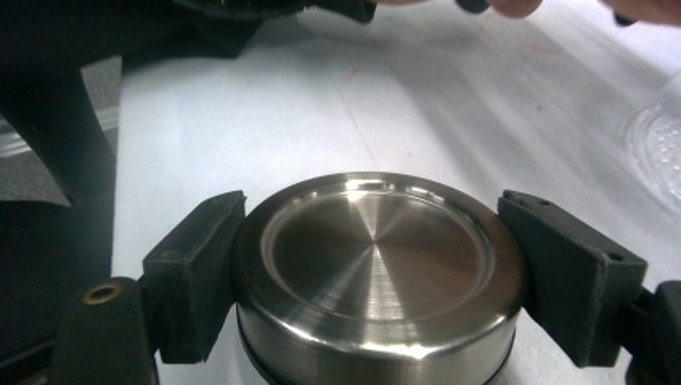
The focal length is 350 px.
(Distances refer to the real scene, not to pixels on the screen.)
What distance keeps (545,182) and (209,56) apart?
0.593 feet

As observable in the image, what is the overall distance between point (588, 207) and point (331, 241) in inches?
4.29

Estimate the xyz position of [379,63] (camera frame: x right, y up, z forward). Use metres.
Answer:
(0.021, 0.069, 0.186)

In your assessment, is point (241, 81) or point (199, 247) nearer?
point (199, 247)

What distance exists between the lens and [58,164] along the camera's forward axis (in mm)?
340

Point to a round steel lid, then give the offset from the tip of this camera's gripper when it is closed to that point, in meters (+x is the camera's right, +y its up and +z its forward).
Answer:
(378, 265), offset (0.000, -0.010, -0.036)

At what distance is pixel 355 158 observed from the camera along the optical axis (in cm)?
15.1

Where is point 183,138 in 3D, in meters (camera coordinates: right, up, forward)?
(-0.073, 0.025, 0.162)

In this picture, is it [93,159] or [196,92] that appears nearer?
[196,92]

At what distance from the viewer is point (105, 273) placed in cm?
13.1

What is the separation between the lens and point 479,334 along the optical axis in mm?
62

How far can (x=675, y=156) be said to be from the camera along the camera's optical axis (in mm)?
143

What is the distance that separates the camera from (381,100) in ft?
0.558

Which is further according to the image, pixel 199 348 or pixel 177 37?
pixel 177 37

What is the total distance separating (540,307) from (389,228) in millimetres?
37

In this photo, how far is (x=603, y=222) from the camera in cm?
12.8

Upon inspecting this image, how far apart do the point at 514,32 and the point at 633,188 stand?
0.355ft

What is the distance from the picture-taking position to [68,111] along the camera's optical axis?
31.5cm
